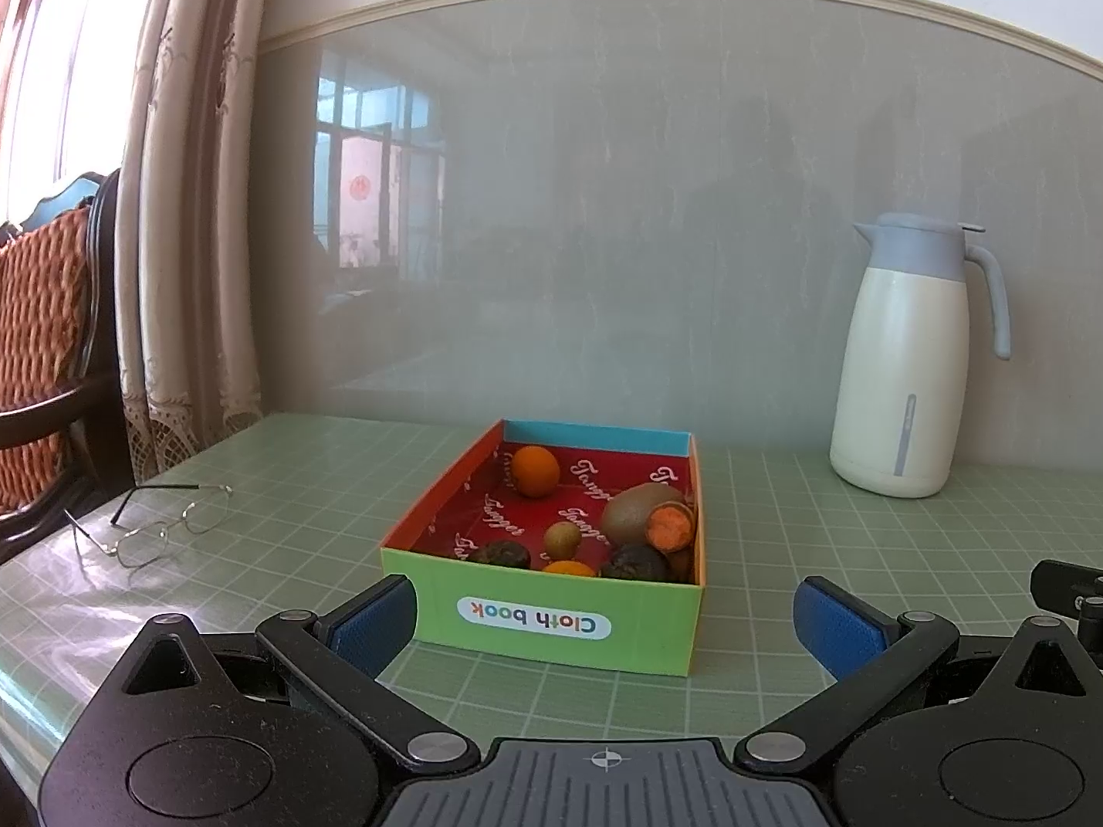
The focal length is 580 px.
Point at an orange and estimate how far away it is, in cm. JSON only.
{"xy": [536, 470], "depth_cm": 45.7}
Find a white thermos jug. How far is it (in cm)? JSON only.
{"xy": [905, 359], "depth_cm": 46.0}
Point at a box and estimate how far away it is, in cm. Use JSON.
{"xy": [609, 624], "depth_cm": 26.8}
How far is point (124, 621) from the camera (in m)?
0.25
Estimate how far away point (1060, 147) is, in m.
0.46
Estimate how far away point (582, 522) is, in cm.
43.7
